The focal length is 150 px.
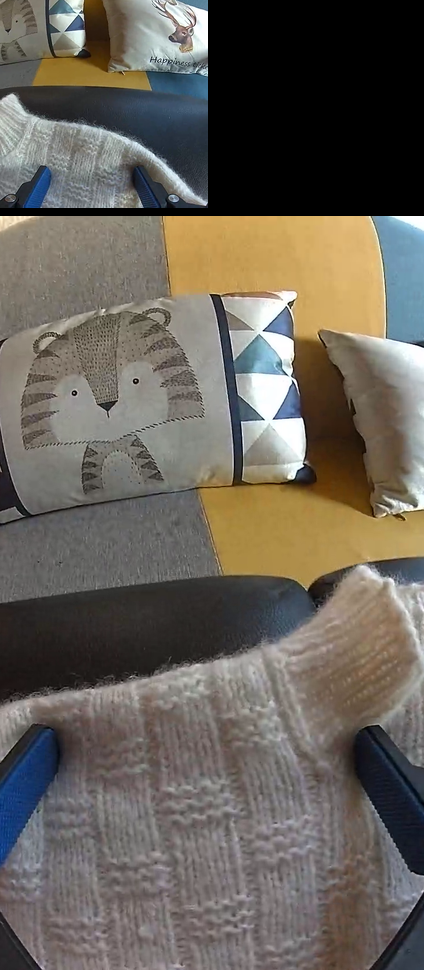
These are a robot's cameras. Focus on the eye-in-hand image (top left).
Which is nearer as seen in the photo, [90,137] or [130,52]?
[90,137]

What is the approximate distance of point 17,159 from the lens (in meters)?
0.106

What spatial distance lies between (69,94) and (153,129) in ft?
0.337

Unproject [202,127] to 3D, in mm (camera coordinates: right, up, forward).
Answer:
(123, -23, 156)

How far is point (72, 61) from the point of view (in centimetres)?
51.7

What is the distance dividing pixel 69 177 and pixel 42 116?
78mm

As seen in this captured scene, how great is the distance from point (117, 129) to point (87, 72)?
14.35 inches

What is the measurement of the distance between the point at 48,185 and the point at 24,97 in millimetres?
117

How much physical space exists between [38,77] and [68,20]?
0.725 feet

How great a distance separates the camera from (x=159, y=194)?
0.072m

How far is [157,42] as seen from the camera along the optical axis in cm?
43.4

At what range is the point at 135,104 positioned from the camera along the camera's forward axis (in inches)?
6.67

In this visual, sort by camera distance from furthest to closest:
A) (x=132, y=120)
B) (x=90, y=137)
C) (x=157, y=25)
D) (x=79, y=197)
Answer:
(x=157, y=25) > (x=132, y=120) > (x=90, y=137) > (x=79, y=197)

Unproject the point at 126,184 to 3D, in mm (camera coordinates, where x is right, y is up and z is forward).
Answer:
(18, -60, 101)

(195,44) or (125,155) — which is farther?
(195,44)

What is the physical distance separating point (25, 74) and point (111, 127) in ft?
1.502

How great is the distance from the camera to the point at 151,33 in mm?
425

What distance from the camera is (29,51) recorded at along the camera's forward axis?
19.08 inches

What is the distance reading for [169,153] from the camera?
0.438ft

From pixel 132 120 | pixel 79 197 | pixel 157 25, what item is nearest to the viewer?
pixel 79 197

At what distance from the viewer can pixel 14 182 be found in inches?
3.67

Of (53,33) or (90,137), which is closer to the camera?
(90,137)

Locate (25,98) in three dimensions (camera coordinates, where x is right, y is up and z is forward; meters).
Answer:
(-0.096, 0.010, 0.168)
